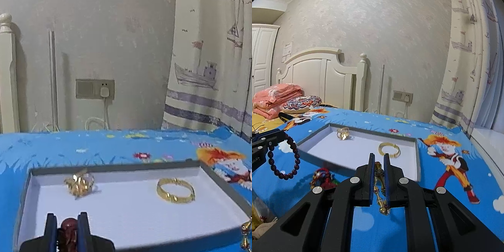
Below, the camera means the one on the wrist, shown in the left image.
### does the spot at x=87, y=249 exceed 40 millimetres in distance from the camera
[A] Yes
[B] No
A

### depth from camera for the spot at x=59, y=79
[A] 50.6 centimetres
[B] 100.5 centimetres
B

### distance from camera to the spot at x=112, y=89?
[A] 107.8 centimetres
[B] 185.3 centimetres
A

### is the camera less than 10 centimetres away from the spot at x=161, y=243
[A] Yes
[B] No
B

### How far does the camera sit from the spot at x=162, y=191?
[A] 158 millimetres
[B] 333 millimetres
B

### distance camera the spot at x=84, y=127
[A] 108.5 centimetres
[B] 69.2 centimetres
A

